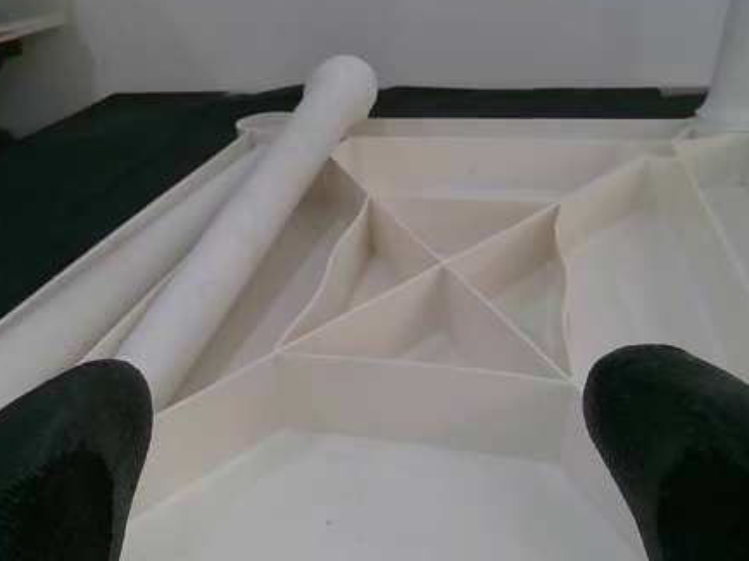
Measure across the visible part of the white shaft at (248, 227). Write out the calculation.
True size ≈ 2.7 cm
Edges: (222, 209), (272, 243)
Size in pixels = √((272 - 222)² + (243 - 209)²) = 60 px
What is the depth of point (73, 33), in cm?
78.5
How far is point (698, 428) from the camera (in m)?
0.077
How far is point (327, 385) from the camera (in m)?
0.231
